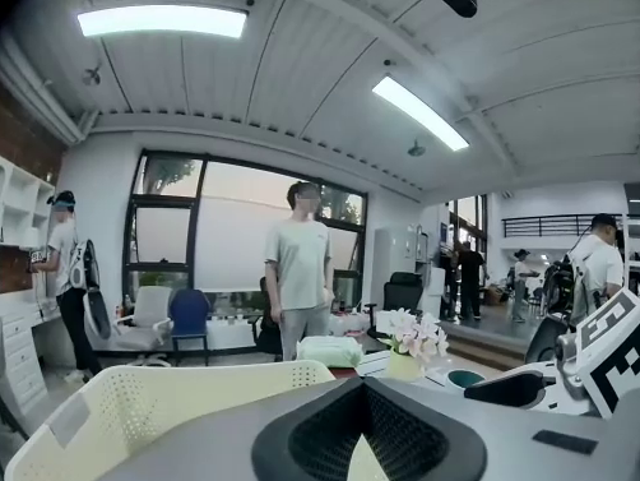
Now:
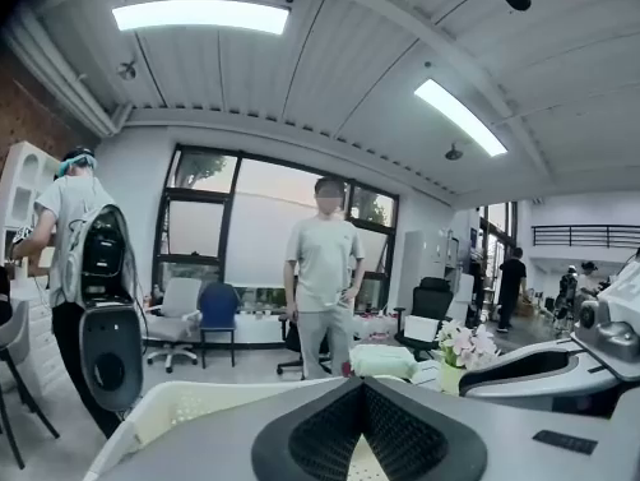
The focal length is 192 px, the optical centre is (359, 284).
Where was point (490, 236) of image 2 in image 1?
[460, 230]
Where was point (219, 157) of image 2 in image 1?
[187, 161]
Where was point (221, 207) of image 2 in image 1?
[187, 212]
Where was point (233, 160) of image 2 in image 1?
[199, 163]
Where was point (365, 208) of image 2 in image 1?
[337, 208]
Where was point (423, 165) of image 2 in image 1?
[390, 162]
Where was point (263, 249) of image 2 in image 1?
[231, 253]
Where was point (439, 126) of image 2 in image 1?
[400, 123]
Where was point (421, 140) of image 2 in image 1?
[386, 138]
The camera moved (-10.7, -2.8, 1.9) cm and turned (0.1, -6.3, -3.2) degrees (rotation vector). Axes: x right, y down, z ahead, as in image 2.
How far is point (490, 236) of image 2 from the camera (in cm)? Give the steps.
In image 1: (460, 230)
Lens distortion: too large to triangulate
Depth by eye ≈ 452.2 cm
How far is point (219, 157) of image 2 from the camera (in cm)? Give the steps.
In image 1: (187, 161)
Lens distortion: too large to triangulate
Depth by eye ≈ 194.5 cm
